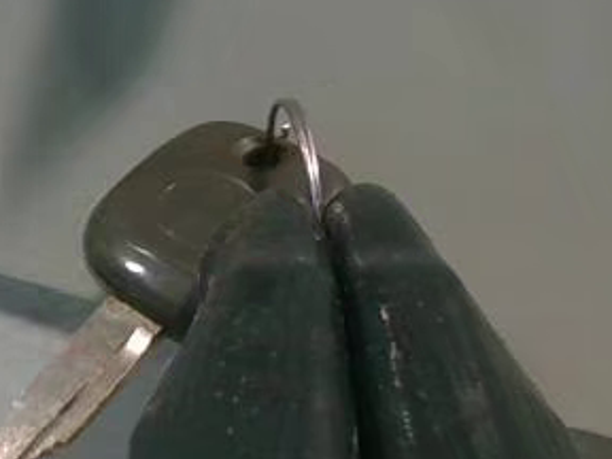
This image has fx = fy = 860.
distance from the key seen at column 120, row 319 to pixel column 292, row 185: 2.8 cm
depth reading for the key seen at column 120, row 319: 10.3 cm
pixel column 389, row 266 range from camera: 7.8 cm
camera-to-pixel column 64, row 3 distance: 12.0 cm
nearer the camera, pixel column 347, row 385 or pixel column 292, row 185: pixel column 347, row 385
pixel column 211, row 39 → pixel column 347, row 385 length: 6.3 cm
